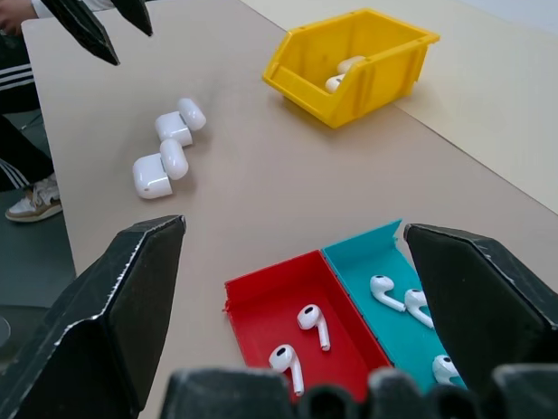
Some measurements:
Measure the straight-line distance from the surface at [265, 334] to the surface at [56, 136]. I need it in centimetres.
33.5 centimetres

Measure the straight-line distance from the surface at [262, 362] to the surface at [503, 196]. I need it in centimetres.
26.5 centimetres

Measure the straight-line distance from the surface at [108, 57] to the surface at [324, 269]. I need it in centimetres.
25.3 centimetres

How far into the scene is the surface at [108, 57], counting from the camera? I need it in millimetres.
301 millimetres

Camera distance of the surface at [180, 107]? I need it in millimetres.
391 millimetres

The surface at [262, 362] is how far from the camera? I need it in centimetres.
22.3 centimetres

